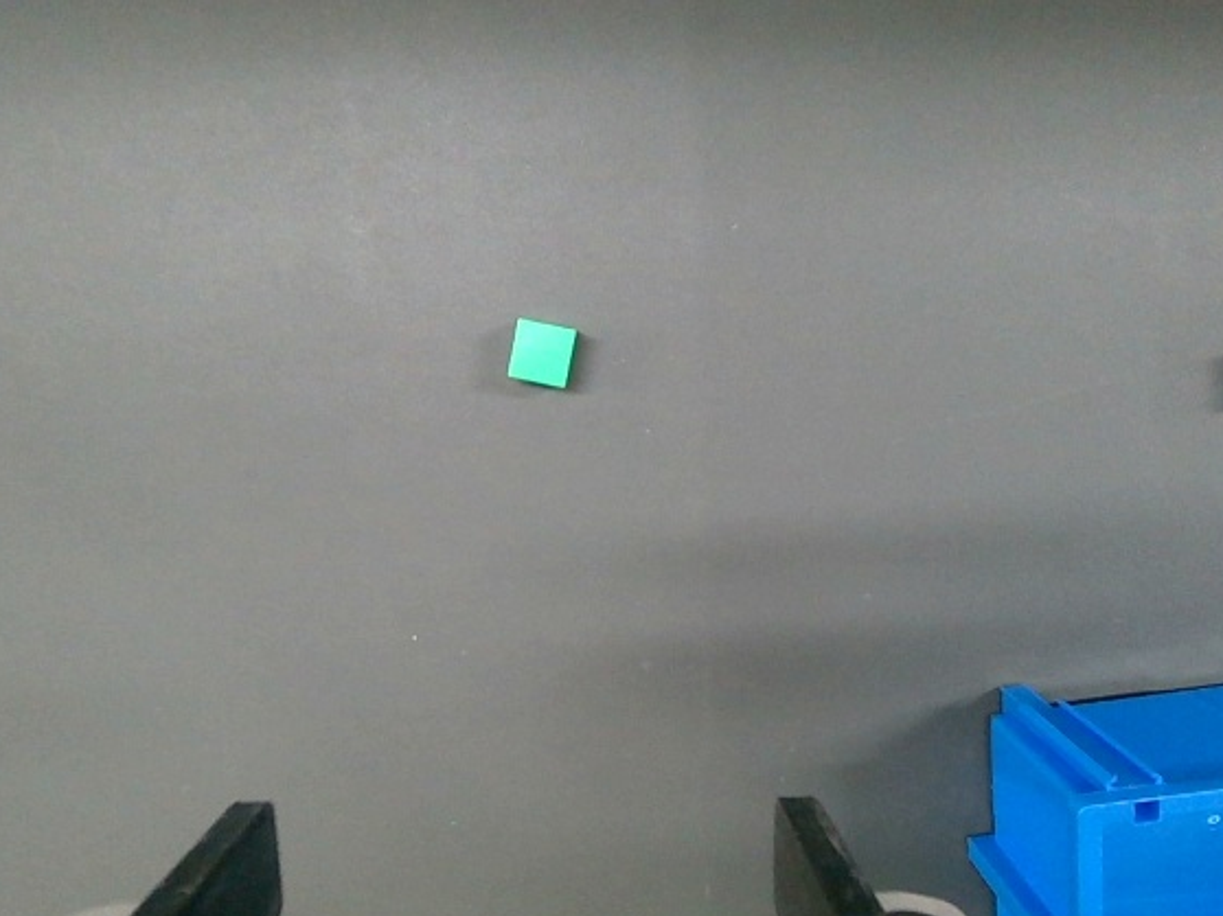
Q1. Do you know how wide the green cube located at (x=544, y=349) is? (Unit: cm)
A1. 3.5 cm

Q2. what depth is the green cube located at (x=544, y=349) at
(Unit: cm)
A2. 51.7 cm

